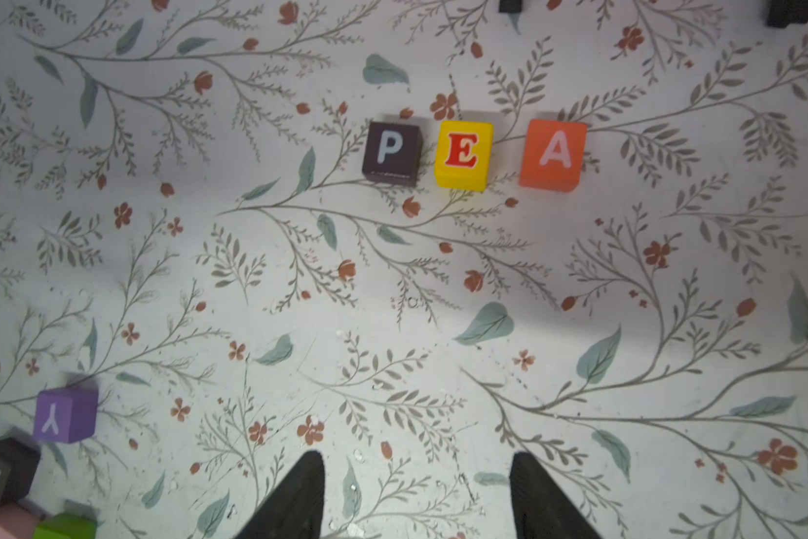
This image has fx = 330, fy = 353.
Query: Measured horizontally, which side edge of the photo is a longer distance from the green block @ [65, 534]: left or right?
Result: Right
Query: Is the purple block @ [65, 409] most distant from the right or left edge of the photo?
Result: Right
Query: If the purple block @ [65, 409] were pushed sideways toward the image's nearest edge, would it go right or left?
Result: Left
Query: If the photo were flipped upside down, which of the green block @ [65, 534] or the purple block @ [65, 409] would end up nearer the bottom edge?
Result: The purple block
